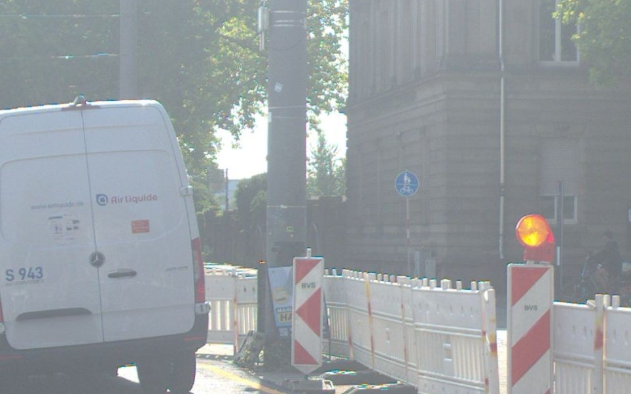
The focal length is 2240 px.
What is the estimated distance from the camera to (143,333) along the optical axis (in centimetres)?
1892

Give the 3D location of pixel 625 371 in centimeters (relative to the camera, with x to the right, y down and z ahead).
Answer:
(184, 103, 1324)

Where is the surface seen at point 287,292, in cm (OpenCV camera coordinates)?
(-32, 107, 2538)

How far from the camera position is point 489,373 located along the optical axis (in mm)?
17632

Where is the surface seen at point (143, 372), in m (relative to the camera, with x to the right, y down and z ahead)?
(-1.54, 1.57, 20.15)

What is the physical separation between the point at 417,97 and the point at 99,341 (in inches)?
1664

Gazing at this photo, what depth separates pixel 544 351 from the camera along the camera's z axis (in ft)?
45.8

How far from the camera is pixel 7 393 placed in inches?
758

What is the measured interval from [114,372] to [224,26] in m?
50.7

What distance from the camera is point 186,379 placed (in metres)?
20.0

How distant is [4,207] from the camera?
18746 mm

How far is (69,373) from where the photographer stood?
1982 centimetres

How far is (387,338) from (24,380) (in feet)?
15.4

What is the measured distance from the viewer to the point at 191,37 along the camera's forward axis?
68734 millimetres

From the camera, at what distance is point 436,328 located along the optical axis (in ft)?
62.9
